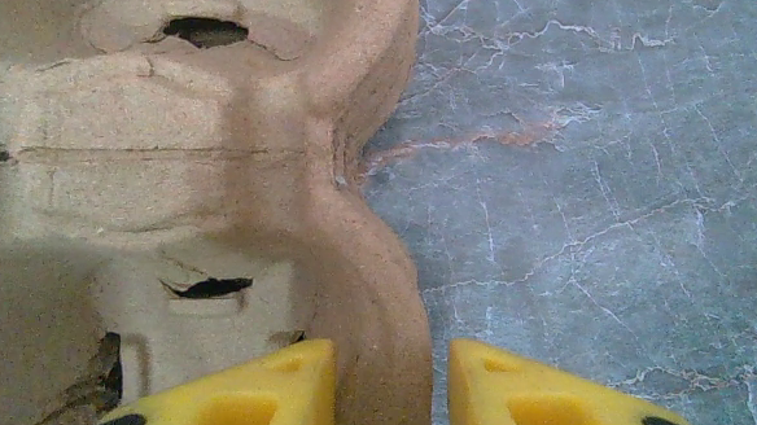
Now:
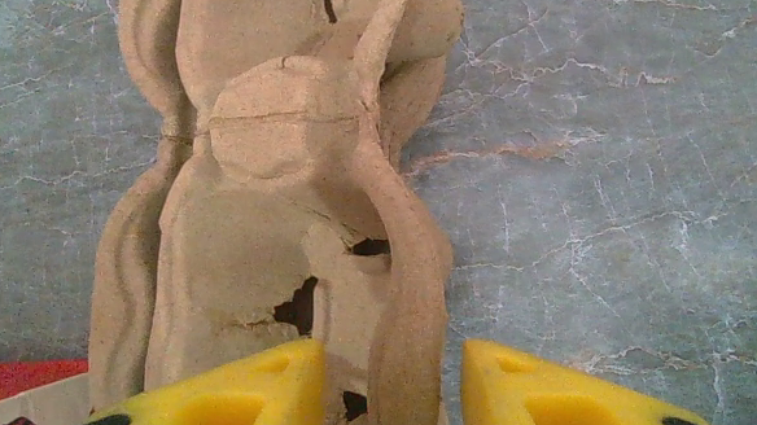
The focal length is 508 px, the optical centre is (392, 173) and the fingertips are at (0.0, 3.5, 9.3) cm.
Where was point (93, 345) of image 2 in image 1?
out of view
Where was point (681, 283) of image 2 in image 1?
[700, 284]
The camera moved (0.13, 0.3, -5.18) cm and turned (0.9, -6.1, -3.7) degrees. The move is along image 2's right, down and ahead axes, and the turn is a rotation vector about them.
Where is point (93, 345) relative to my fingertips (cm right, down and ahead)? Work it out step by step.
Match in image 1: out of view, so can't triangulate
Estimated depth ≈ 14.8 cm
Right of the camera = (x - centre x) · depth / focal length = (93 - 392) · 14.8 / 508 = -8.7 cm
Down from the camera = (y - centre y) · depth / focal length = (345 - 173) · 14.8 / 508 = 5.0 cm
From the fingertips = (right, down, depth) - fingertips = (-8.7, 5.0, 14.8) - (0.0, 3.5, 9.3) = (-8.7, 1.5, 5.5) cm
Between the fingers? no
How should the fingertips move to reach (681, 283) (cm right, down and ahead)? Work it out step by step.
Match in image 1: (700, 284)
Lens distortion: small
Without the rotation = (700, 284) rotated by (-0.9, 6.1, 3.7) degrees = (772, 324)
Disparity in x = 772 - 681 = 91 px
Pixels from centre = 772 - 392 = 380 px
Depth = (focal length · move right - pixels from centre · move ahead) / disparity = (508 · 0.13 - 380 · (-5.18)) / 91 = (66.04 - (-1968.4)) / 91 = 2034.44 / 91 = 22.4 cm
Right of the camera = (x - centre x) · depth / focal length = (681 - 392) · 22.4 / 508 = 12.7 cm
Down from the camera = (y - centre y) · depth / focal length = (283 - 173) · 22.4 / 508 = 4.9 cm
From the fingertips = (right, down, depth) - fingertips = (12.7, 4.9, 22.4) - (0.0, 3.5, 9.3) = (12.7, 1.4, 13.1) cm
Between the fingers? no
